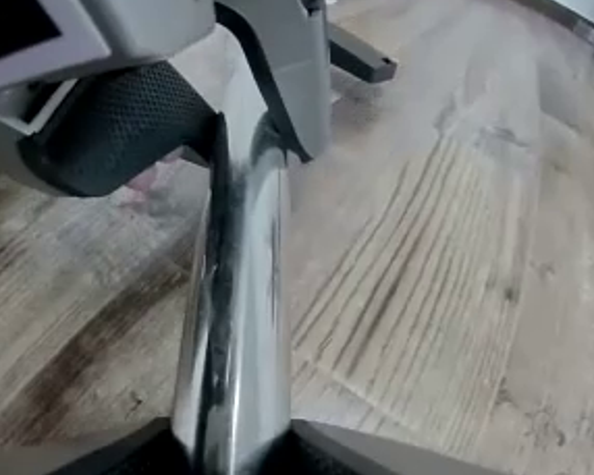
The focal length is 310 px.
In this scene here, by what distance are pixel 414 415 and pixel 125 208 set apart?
0.210 metres

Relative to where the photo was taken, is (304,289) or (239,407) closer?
(239,407)

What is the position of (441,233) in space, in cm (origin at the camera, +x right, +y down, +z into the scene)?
(9.7, -0.4, 21.0)

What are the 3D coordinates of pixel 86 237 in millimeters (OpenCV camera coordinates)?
(-133, -2, 173)

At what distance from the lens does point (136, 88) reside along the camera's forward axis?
10.8 centimetres

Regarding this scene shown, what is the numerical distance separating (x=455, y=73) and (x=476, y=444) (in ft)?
1.395

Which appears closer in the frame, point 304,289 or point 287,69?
point 287,69

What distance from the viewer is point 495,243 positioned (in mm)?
212

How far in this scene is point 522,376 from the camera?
6.12 inches

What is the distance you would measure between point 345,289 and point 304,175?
93 millimetres

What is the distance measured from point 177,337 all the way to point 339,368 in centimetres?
8.3

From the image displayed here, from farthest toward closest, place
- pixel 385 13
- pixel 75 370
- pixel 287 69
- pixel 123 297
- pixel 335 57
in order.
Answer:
1. pixel 385 13
2. pixel 335 57
3. pixel 123 297
4. pixel 75 370
5. pixel 287 69

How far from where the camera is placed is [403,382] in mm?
147

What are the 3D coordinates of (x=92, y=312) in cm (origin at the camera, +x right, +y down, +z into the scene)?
(-11.0, 4.0, 14.4)

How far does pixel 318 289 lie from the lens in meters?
0.173

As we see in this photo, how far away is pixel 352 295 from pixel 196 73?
0.288 metres

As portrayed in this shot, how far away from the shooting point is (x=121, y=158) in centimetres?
10.7

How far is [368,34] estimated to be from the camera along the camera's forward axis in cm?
44.2

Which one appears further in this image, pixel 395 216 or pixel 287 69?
pixel 395 216

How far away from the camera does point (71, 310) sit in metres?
0.143

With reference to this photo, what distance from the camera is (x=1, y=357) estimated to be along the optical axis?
11.7 cm

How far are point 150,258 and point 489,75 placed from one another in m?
0.498

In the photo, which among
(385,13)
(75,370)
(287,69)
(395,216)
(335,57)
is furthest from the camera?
(385,13)
